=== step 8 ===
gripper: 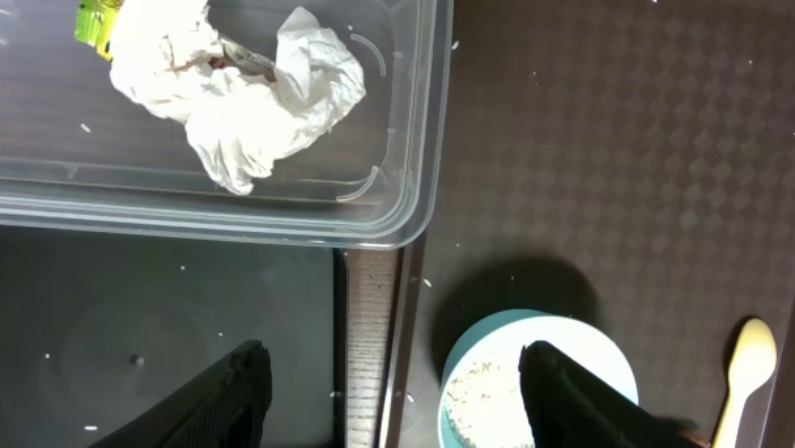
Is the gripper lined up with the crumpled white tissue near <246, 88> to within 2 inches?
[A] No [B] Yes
A
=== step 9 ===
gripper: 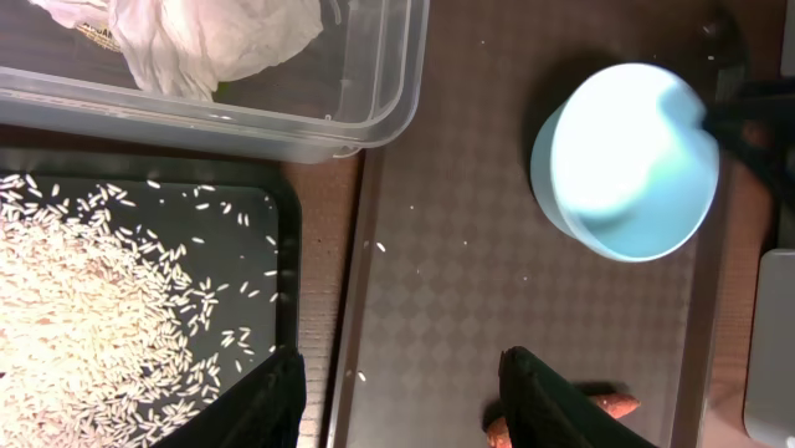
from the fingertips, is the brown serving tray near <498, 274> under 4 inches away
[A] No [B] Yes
A
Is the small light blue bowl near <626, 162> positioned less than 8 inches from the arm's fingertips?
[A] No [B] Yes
A
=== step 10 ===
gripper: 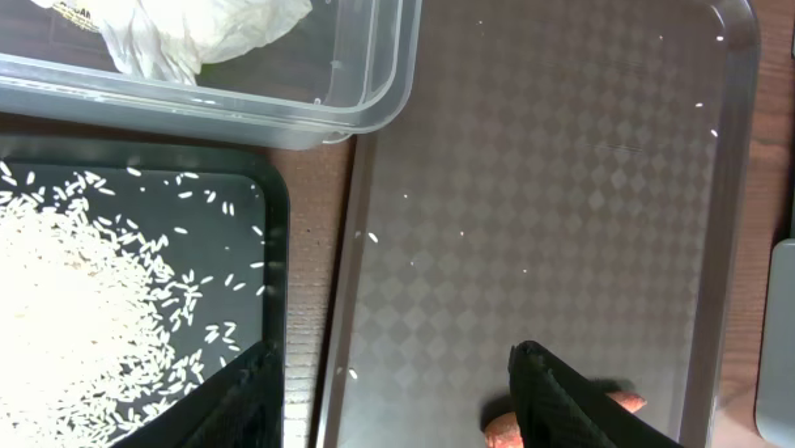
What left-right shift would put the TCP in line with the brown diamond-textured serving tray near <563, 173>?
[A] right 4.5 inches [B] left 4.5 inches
A
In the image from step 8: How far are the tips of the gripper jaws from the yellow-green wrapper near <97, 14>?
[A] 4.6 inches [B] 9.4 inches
B
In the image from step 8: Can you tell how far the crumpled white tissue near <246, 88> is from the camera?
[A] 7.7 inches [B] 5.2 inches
A
